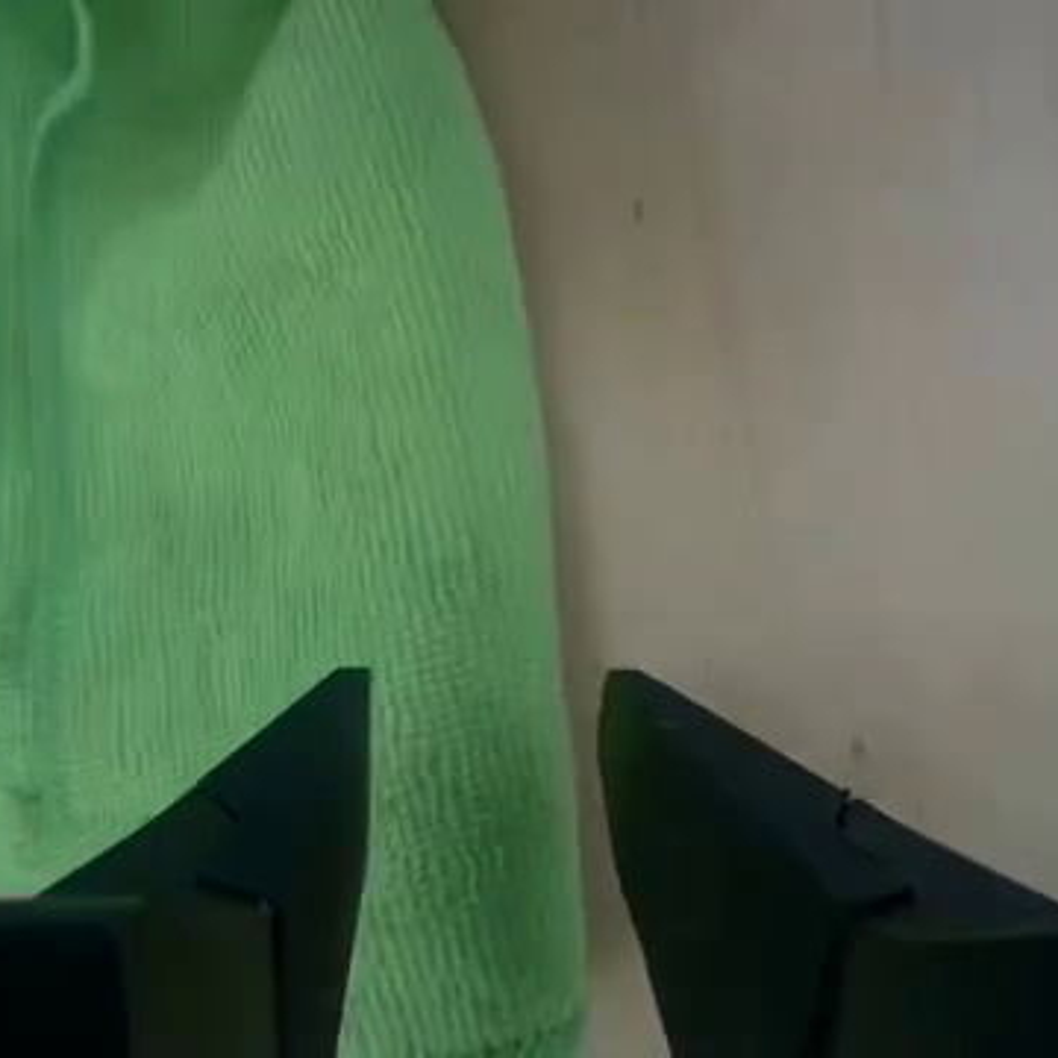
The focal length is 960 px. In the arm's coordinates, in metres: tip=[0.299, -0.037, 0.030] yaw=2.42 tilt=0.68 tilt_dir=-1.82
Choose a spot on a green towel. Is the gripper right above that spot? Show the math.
Green towel: at (133, 468)
Where the gripper would land: (536, 717)
Error right in the image ≈ -0.074 m
Error up in the image ≈ 0.047 m
Image right, in the arm's axes = (cos(yaw), sin(yaw)) = (cos(2.42), sin(2.42)) = (-0.751, 0.661)
Image up, in the arm's axes = (-sin(yaw), cos(yaw)) = (-0.661, -0.751)
Move = error right × image right + error up × image up = -0.074 × (-0.751, 0.661) + 0.047 × (-0.661, -0.751) = (0.025, -0.084) m
New position = tip + move = (0.299, -0.037) + (0.025, -0.084) = (0.324, -0.121) m
Distance to move = √(0.025² + (-0.084)²) = 0.088 m
Lined up (within 0.02 m)? 0.088 ≥ 0.02, so no
